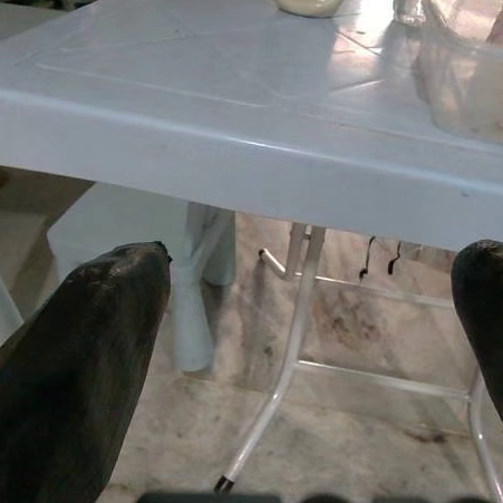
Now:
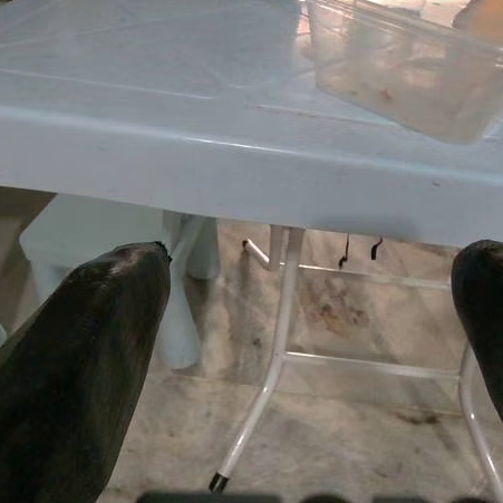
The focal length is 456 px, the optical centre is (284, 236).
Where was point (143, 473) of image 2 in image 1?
[150, 472]
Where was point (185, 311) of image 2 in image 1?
[200, 315]
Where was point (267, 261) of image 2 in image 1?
[283, 271]
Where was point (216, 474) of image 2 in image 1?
[222, 477]
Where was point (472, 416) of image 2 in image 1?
[480, 437]
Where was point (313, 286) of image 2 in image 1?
[327, 298]
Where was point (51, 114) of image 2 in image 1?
[120, 113]
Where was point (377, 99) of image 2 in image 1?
[413, 115]
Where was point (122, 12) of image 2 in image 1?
[174, 24]
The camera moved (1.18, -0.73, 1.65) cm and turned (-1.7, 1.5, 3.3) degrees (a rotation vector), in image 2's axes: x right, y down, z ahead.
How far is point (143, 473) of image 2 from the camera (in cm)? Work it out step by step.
Same point in image 1: (150, 472)
Lens distortion: small
With the camera's turn undone = (150, 472) rotated by (1.7, -1.5, -3.3) degrees = (152, 464)
Shift in x = 152 - 143 = 9 px, too small to triangulate
Depth by eye ~ 79.1 cm
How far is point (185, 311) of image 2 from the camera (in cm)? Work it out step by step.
Same point in image 1: (200, 315)
Lens distortion: small
With the camera's turn undone = (200, 315) rotated by (1.7, -1.5, -3.3) degrees = (192, 307)
Shift in x = 192 - 185 = 7 px, too small to triangulate
Depth by eye ~ 85.1 cm
